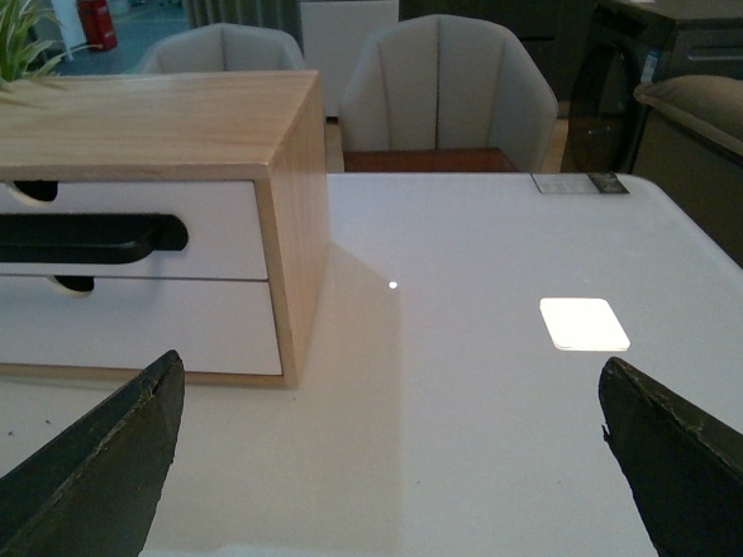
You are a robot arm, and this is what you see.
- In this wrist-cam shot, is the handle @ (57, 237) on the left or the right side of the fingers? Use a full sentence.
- With respect to the fingers, the handle @ (57, 237) is located on the left.
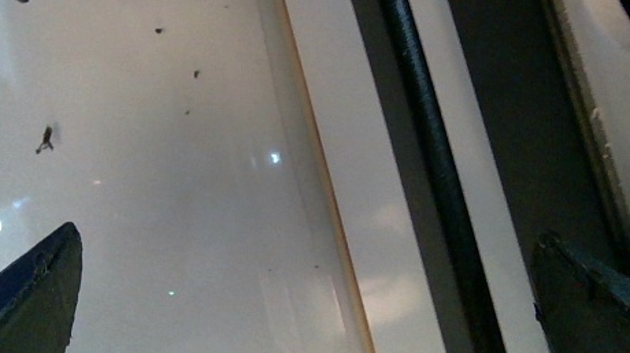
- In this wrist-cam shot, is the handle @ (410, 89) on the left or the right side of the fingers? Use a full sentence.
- With respect to the fingers, the handle @ (410, 89) is located on the right.
